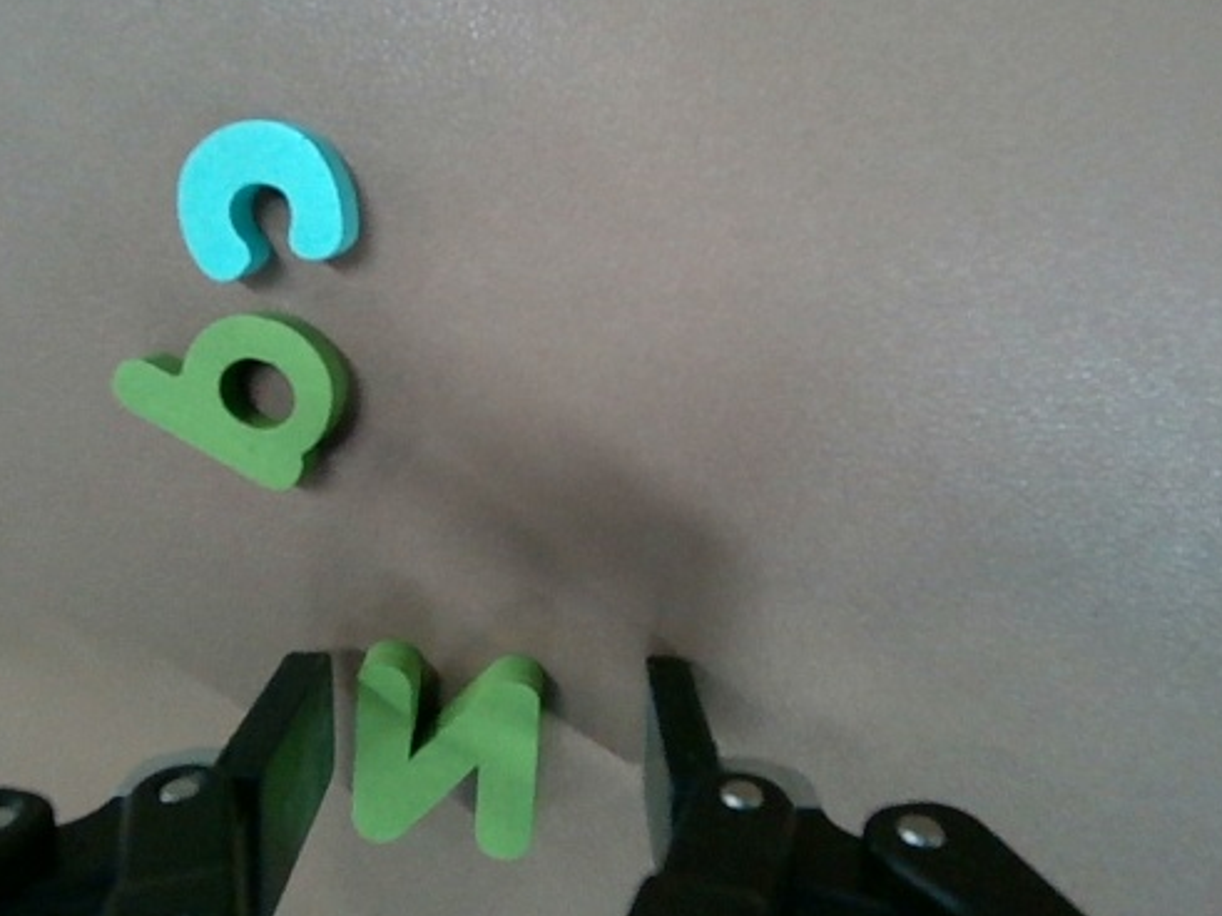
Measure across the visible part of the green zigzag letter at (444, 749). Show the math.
Actual size ≈ 2.9 cm
Edge pixels: (357, 743), (535, 756)
Size in pixels = √((535 - 357)² + (756 - 743)²) = 178 px
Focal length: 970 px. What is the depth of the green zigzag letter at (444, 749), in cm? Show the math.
Distance = focal length × actual size / size in pixels = 970 × 2.9 / 178 = 15.8 cm
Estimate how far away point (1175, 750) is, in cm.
14.7
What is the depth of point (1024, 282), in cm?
13.6
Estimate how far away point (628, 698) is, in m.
0.155
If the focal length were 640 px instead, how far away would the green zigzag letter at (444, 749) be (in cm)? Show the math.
Distance = focal length × actual size / size in pixels = 640 × 2.9 / 178 = 10.4 cm
